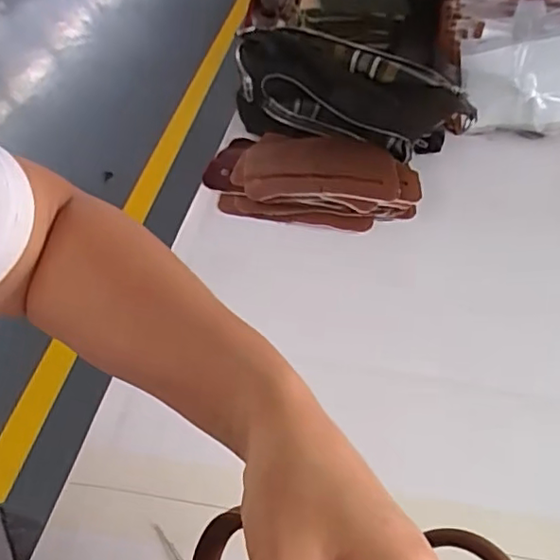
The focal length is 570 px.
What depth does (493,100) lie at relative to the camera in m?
0.798

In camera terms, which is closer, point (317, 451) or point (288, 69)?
point (317, 451)

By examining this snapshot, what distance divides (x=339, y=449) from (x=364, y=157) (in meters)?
0.608

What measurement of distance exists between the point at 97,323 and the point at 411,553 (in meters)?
0.196

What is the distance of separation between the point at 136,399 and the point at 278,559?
13.26 inches

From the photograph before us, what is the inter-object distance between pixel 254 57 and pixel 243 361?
0.636m

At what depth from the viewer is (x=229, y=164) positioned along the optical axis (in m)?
0.772

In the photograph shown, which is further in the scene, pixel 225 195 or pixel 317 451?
pixel 225 195

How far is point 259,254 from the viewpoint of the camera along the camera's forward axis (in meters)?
0.724

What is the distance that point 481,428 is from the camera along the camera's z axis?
53.2cm

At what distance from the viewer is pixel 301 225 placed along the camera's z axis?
0.706 meters

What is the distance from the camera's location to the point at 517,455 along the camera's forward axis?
517mm

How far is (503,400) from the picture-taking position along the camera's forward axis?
1.773 feet

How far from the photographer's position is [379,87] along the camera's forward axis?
72.2 centimetres

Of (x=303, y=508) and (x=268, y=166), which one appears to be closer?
(x=303, y=508)

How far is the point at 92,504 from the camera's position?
460 mm

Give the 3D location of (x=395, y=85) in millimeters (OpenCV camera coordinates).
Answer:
(143, -231, 713)

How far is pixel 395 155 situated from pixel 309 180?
0.468ft

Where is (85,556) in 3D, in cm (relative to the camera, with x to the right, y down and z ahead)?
(-14.8, 21.3, 43.2)

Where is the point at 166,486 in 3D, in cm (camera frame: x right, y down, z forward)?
(-9.2, 17.2, 46.6)

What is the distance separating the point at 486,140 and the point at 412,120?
174 millimetres
